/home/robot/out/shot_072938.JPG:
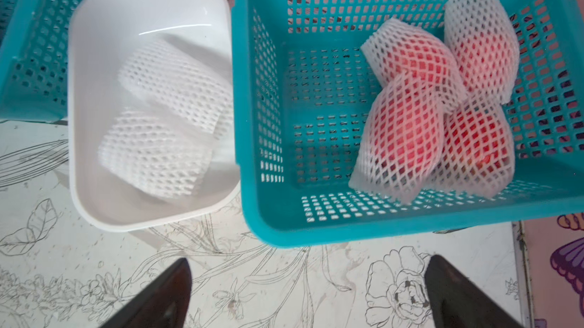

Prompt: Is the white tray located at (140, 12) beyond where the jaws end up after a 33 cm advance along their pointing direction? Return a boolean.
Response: False

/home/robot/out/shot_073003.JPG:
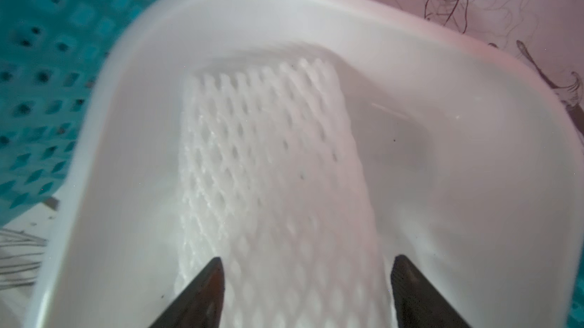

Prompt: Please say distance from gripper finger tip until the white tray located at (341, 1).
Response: 9.4 cm

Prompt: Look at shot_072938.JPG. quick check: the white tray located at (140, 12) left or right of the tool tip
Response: Left

